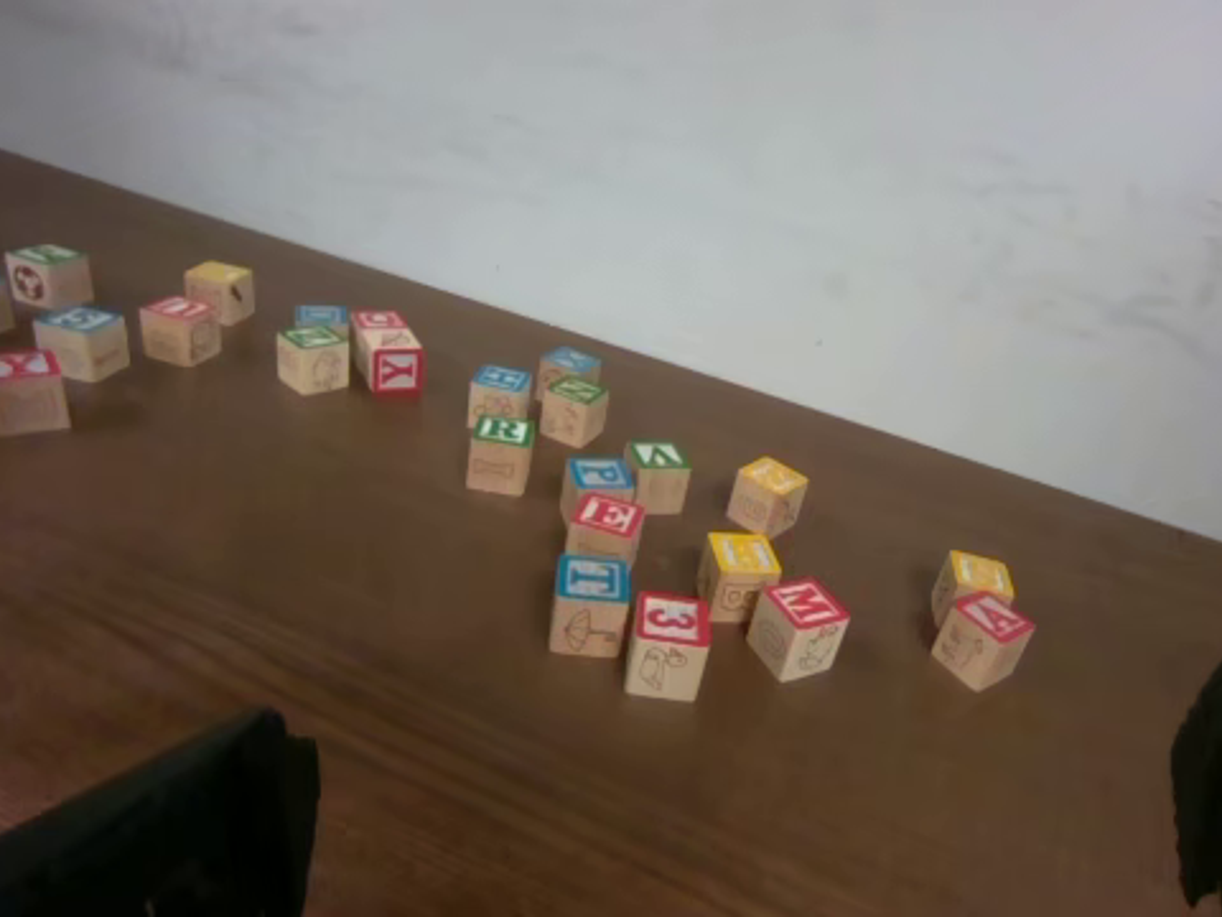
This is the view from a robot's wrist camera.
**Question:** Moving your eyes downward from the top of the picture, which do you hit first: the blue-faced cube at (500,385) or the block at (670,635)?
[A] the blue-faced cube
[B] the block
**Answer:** A

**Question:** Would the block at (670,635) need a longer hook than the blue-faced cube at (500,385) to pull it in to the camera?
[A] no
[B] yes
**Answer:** A

